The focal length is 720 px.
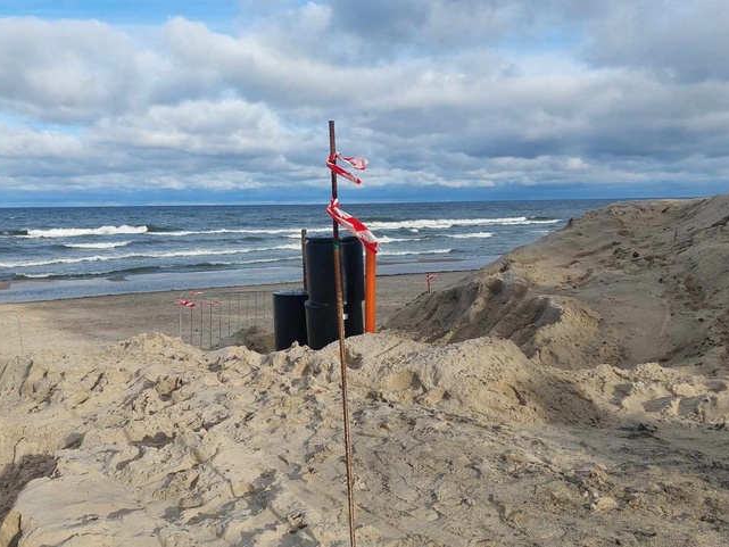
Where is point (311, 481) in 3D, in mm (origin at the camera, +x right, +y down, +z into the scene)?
(-294, 1141, 3949)

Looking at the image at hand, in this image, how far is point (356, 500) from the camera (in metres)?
3.77

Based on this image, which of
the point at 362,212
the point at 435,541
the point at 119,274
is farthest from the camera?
the point at 362,212

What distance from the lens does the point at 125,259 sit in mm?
30456

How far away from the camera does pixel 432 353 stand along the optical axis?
6035mm

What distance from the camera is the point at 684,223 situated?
10389mm

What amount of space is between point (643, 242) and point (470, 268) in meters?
17.2

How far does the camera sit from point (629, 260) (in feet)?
32.0

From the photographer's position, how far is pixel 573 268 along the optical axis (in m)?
10.2

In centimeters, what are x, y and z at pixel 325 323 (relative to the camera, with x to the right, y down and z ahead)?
(-45, 57, 825)

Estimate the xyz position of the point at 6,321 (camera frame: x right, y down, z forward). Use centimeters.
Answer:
(-753, 100, 1482)

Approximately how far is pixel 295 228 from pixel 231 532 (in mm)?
51047

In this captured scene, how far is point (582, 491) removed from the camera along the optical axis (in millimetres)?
3800

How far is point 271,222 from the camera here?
2434 inches

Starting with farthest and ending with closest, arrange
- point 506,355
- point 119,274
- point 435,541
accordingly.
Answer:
point 119,274 > point 506,355 > point 435,541

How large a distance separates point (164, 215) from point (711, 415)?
7367cm

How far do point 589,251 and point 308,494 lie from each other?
8.06 m

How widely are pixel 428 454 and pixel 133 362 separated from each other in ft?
12.8

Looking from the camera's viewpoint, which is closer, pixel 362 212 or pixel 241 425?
pixel 241 425

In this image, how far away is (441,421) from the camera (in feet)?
15.7

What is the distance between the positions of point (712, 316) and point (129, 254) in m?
29.2

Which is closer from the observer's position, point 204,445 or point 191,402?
point 204,445

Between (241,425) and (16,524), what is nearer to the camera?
(16,524)
